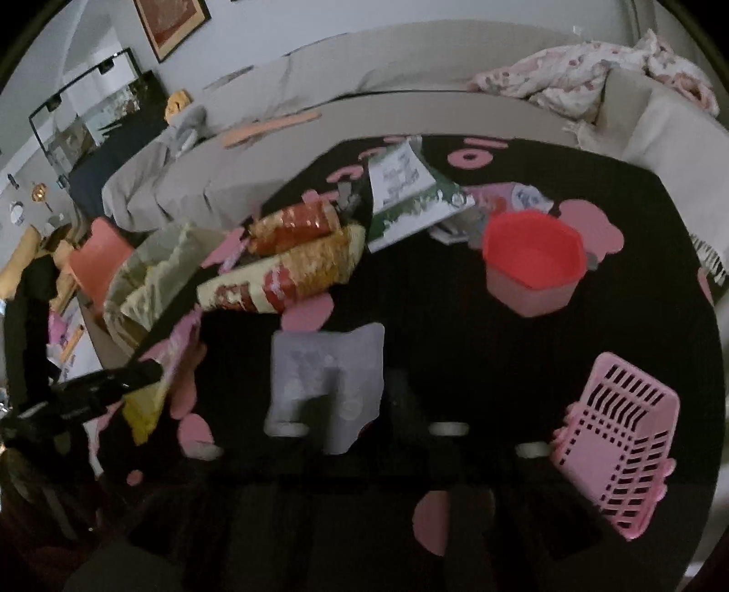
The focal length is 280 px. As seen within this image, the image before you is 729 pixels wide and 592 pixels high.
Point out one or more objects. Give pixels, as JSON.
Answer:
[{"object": "pink slotted basket", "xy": [620, 446]}, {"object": "orange chair", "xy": [98, 260]}, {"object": "grey wrapper", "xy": [326, 378]}]

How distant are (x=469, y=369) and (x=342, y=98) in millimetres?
1113

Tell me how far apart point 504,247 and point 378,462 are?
0.137 meters

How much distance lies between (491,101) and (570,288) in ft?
2.330

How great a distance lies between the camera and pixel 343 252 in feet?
0.642

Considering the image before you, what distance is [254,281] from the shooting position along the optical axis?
8.09 inches

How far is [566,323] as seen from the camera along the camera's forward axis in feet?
0.452

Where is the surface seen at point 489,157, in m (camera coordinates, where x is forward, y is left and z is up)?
(0.281, -0.149, 0.178)

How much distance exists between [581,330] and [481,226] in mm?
111

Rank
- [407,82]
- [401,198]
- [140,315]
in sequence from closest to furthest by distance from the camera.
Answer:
1. [401,198]
2. [140,315]
3. [407,82]

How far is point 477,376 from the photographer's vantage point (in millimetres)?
139

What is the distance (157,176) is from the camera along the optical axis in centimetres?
106.2

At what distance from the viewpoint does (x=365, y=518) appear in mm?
108

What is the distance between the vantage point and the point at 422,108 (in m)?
0.572

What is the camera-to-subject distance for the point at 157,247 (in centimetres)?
42.1

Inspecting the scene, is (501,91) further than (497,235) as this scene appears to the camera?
Yes

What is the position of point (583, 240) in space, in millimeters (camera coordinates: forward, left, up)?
(169, -172, 52)

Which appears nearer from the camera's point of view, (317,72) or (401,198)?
(401,198)
